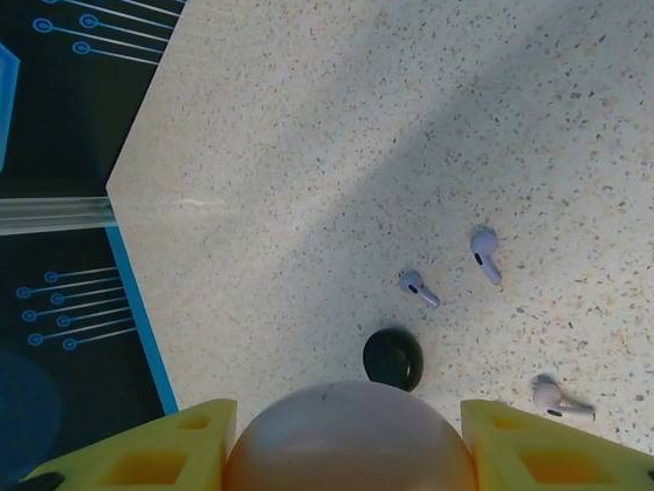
Which is farther away in this picture, point (144, 184) or the small round black case at pixel (392, 357)? -> point (144, 184)
The pale pink round charging case at pixel (350, 456) vs point (535, 113), which is nearer the lens? -> the pale pink round charging case at pixel (350, 456)
Length of the straight line joining the paler earbud at pixel (558, 399) and point (535, 113)? Round it. -> around 16 centimetres
Is the paler earbud at pixel (558, 399) nearer the camera than point (369, 195), or is it the reverse? -> the paler earbud at pixel (558, 399)
Point (325, 147) is how far from the camera? Round it. -> around 38 centimetres
